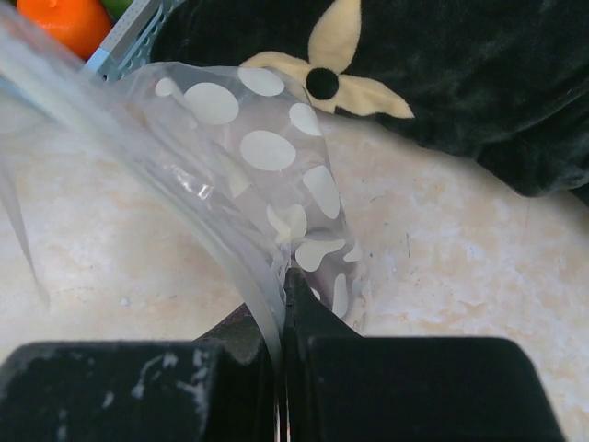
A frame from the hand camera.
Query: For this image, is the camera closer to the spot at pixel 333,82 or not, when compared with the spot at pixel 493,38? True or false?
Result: False.
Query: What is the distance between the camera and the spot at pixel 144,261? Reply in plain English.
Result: Roughly 13.2 inches from the viewpoint.
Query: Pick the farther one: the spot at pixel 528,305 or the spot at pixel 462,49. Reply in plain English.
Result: The spot at pixel 528,305 is the more distant one.
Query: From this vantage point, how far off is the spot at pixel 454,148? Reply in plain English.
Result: About 12.8 inches from the camera.
